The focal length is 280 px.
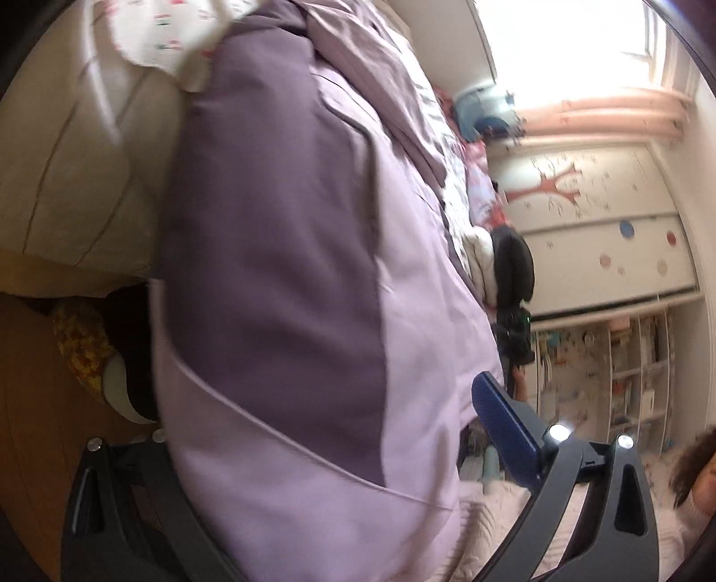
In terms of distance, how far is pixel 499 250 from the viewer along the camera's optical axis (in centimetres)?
88.5

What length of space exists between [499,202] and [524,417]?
1479mm

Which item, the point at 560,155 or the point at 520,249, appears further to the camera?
the point at 560,155

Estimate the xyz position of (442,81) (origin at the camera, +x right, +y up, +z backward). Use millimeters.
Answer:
(455, 1185, -1103)

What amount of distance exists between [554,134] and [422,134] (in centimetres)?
166.6

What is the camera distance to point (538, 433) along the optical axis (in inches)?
2.45

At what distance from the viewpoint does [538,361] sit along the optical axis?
1.519 m

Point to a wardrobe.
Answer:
(595, 233)

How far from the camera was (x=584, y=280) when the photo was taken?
1.338 metres

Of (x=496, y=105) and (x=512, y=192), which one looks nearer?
(x=496, y=105)

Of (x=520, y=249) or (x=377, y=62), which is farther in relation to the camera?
(x=520, y=249)

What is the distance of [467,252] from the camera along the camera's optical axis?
939mm

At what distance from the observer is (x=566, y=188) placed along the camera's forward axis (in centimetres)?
143.0

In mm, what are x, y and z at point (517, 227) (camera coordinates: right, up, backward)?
(1087, 492, -1625)

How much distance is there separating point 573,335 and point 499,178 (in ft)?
4.392

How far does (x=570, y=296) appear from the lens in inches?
54.46

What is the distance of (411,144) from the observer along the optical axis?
1.234 ft

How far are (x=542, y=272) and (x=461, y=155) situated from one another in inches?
37.26
